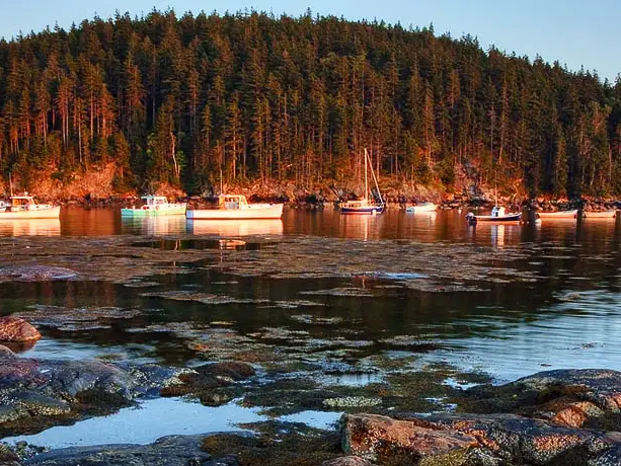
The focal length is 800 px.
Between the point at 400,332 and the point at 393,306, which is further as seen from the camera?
the point at 393,306

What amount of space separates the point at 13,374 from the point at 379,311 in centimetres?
1409

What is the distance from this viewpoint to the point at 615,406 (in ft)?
45.2

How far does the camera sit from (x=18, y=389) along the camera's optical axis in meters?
14.7

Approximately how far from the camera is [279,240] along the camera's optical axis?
2329 inches

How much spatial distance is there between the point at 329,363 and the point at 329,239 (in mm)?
41783

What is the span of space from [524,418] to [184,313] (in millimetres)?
15548

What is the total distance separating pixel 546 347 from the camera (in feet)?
70.1

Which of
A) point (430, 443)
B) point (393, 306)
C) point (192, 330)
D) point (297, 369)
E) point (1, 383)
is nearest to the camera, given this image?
point (430, 443)

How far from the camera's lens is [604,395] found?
14.0 meters

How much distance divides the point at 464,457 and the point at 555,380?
4.97 m

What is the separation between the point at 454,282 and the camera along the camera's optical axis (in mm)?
35122

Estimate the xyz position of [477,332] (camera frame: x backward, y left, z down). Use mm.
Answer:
(-23444, -4910, 2934)

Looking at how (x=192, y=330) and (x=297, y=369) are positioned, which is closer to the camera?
(x=297, y=369)

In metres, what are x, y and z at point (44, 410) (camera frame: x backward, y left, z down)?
(-14.06, 4.71, 3.14)

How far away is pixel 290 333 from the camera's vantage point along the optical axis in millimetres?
22654

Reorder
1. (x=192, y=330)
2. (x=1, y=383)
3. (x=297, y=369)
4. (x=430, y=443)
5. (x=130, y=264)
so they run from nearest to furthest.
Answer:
(x=430, y=443), (x=1, y=383), (x=297, y=369), (x=192, y=330), (x=130, y=264)

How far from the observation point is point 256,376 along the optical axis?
17198mm

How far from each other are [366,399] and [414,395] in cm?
106

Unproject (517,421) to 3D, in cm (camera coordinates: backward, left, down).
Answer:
(-1218, -315, 288)

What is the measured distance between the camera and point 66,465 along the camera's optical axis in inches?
428

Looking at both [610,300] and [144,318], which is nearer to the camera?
[144,318]

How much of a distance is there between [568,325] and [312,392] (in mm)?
12345
